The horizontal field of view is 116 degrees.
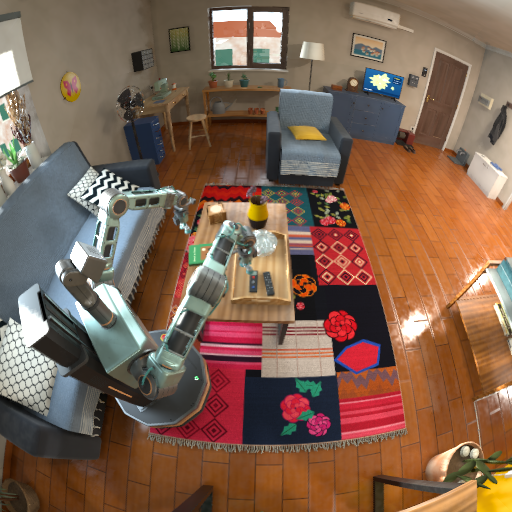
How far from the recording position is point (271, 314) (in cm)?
122.6

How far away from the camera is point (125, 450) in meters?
1.06

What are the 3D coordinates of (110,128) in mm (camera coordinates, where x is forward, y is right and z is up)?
(2387, -1724, 1510)

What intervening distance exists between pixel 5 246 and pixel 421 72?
5.81 m

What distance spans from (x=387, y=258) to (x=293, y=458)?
1.77m

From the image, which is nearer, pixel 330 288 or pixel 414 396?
pixel 414 396

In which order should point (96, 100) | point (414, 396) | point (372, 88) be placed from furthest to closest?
point (372, 88), point (96, 100), point (414, 396)

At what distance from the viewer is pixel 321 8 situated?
7.973 feet

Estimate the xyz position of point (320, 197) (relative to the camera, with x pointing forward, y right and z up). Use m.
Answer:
(2.602, 0.691, 0.627)

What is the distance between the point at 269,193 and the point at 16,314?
2481mm

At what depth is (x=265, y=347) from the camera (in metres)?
1.55

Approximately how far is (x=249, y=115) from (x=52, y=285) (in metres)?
3.62

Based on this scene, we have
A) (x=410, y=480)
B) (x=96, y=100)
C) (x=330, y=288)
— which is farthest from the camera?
(x=96, y=100)

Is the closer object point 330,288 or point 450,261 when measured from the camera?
point 330,288

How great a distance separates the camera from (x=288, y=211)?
243.2cm

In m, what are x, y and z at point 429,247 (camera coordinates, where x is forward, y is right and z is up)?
(2.164, 1.773, 0.087)

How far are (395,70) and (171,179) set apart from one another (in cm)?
410.4

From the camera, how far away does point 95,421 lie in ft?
3.46

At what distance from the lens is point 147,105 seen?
2.77 metres

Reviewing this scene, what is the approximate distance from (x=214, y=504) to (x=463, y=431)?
5.564 feet

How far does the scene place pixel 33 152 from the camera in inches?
52.42

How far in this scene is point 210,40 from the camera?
117.23 inches

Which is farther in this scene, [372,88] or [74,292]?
[372,88]
